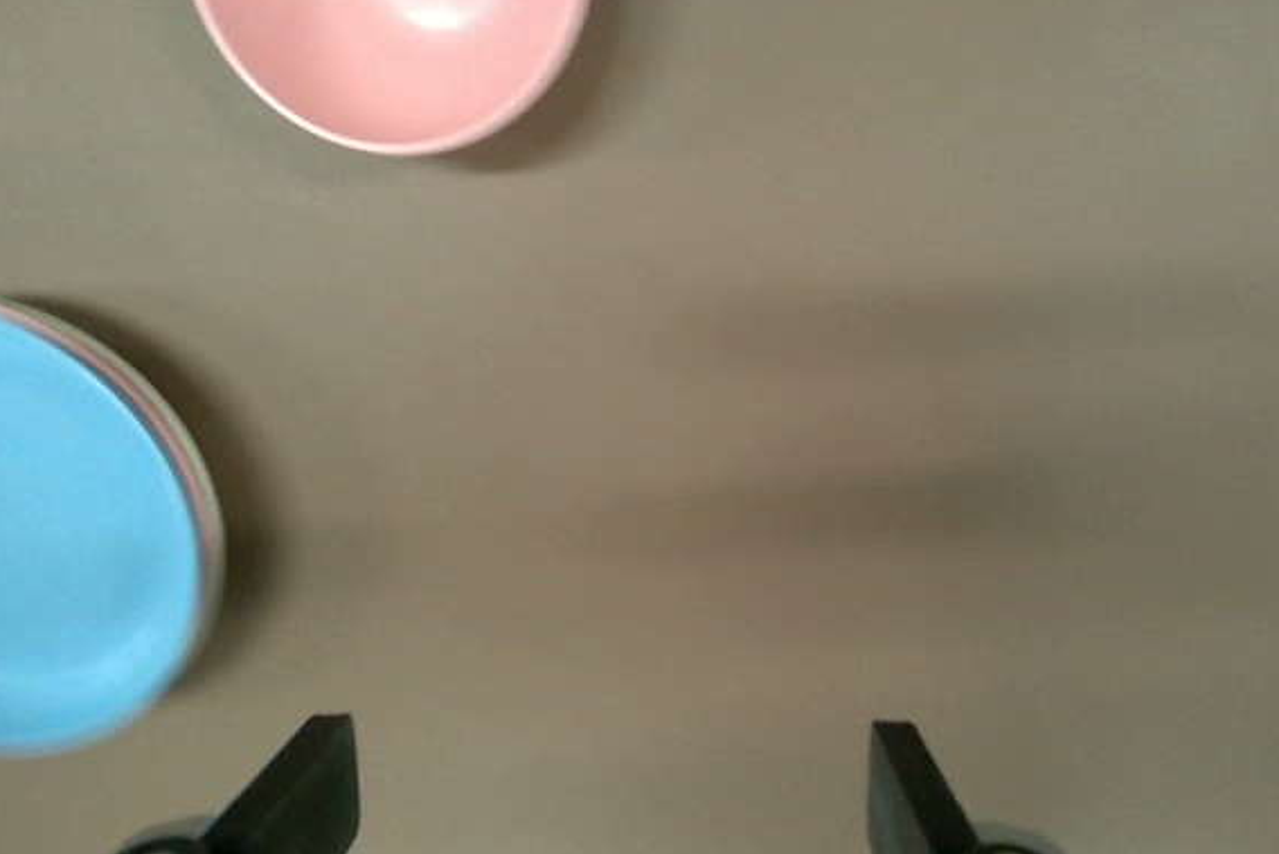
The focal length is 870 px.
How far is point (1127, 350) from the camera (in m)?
0.374
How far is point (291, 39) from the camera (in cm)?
32.5
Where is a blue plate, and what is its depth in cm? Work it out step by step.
Pixel: (84, 512)
Edges: (86, 339), (86, 740)
Size in pixels = 740 - 339 = 401 px
True size ≈ 18.5 cm
Depth = focal length × true size / size in pixels = 870 × 18.5 / 401 = 40.1 cm
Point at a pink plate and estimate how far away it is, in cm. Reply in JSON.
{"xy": [399, 14], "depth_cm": 34.1}
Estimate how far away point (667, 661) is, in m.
0.413
